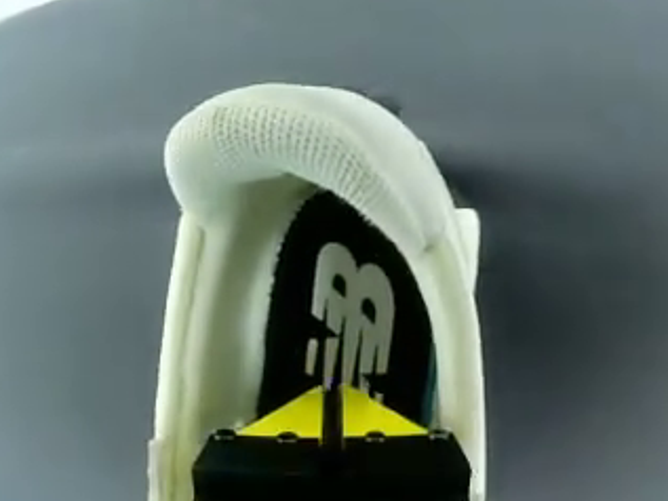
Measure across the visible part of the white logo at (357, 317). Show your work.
Physical size ≈ 2.4 cm
Edges: (312, 313), (392, 321)
Apparent size = sqrt((392 - 312)^2 + (321 - 313)^2) = 80 px
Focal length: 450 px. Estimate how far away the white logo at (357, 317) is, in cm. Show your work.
Depth = focal length * physical size / apparent size = 450 * 2.4 / 80 = 13.5 cm
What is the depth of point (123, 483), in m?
0.179
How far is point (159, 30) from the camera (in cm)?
20.8
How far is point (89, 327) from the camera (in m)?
0.192
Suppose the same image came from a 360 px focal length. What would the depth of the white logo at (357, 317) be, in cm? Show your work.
Depth = focal length * physical size / apparent size = 360 * 2.4 / 80 = 10.8 cm
